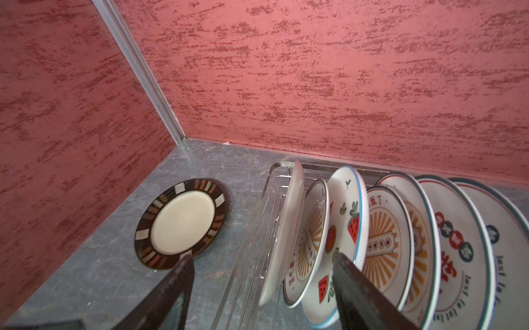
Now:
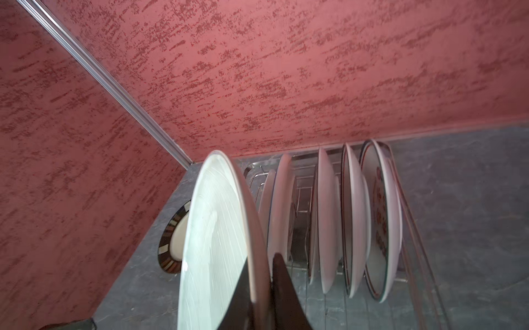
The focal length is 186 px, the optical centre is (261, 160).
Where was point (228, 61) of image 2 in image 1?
[281, 34]
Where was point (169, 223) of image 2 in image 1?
[153, 203]
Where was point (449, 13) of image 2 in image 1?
out of view
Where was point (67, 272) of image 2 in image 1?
out of view
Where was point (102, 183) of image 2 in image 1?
[72, 133]
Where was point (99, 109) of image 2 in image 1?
[87, 37]
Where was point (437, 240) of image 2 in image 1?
hidden
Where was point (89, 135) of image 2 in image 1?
[65, 67]
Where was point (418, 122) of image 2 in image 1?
[452, 164]
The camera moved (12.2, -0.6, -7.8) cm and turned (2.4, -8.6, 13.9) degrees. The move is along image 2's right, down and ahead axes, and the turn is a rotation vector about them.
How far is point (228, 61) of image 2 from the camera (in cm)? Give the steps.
Match in image 1: (281, 34)
Lens distortion: small, but non-square pixels can throw off triangulation
Depth by eye: about 46.6 cm
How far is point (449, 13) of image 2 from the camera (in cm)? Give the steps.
Match in image 1: out of view, so can't triangulate
Depth by eye: about 29.7 cm
